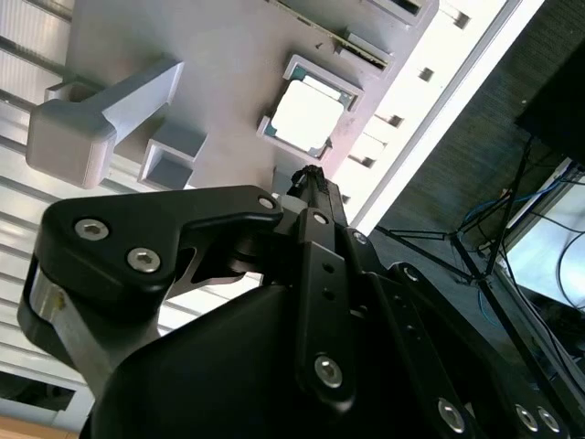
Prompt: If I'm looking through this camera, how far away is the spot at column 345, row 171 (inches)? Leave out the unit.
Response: 12.2

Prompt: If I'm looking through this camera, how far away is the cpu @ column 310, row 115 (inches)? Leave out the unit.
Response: 10.3

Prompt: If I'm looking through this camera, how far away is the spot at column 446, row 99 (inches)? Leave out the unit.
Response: 11.0

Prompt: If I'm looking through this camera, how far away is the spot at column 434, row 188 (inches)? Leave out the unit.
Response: 50.1

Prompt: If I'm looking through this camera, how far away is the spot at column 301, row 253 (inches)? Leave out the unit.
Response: 3.9

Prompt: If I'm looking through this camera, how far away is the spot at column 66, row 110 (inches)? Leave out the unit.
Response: 5.6

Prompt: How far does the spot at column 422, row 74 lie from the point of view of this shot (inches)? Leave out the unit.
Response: 10.6

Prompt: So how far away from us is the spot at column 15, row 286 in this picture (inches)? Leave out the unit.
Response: 15.0

